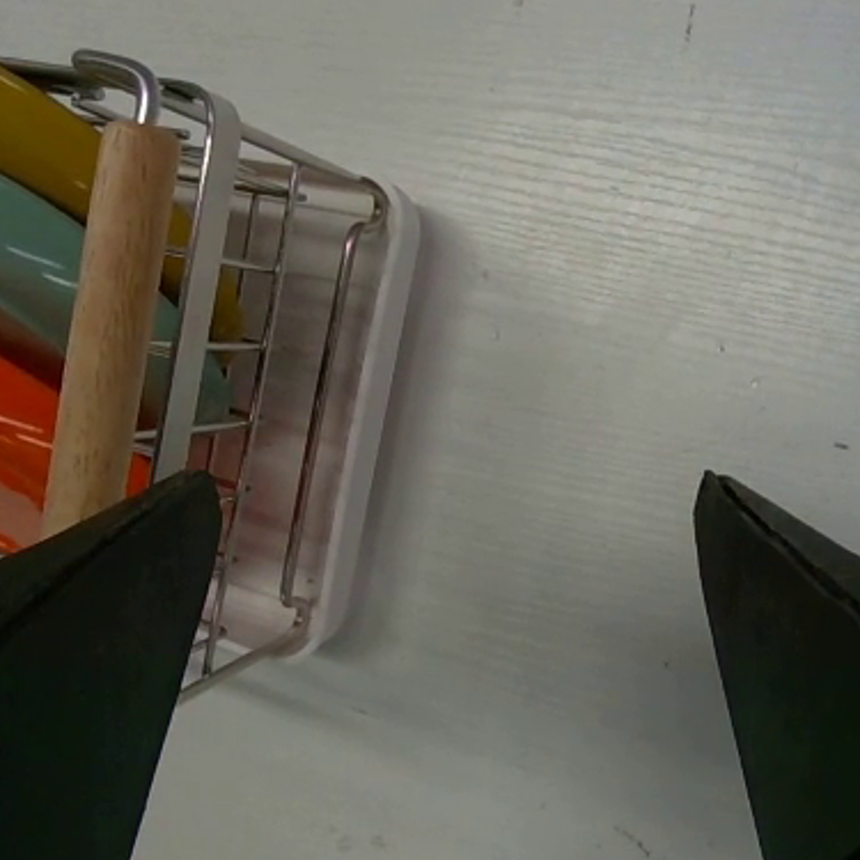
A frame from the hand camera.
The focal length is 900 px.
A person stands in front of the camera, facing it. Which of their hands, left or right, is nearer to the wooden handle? right
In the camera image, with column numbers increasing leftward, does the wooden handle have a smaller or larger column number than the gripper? larger
